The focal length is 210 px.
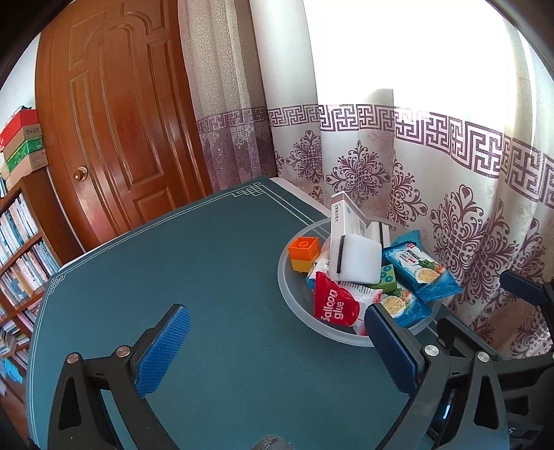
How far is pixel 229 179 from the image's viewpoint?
614mm

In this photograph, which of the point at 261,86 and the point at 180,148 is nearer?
the point at 261,86

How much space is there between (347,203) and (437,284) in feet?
0.503

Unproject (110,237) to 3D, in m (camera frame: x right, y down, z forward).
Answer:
(-0.865, -0.030, 0.847)

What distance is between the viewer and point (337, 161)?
355 mm

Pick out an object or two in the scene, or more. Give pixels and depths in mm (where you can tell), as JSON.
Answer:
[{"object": "red balloon glue packet", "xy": [337, 305], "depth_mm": 204}, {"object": "clear plastic bowl", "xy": [287, 287]}, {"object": "white medicine box", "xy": [346, 215], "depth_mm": 253}, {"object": "wooden door", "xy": [121, 121], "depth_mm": 633}, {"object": "white sponge", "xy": [356, 260], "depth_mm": 191}, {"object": "orange-yellow brick", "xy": [305, 254], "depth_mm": 272}]

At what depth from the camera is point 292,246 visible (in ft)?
0.946

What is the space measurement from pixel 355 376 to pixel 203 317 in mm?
203

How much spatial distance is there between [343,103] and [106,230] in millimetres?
1130

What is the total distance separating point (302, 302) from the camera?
0.243m

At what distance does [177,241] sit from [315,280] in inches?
12.46

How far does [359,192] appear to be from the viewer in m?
0.408

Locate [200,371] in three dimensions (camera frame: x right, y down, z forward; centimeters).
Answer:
(-9.1, 14.8, 20.3)

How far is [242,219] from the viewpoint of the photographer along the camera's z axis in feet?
1.436

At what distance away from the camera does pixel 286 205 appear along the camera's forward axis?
0.459 m

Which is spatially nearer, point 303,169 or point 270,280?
point 270,280

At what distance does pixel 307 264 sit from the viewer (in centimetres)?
27.7
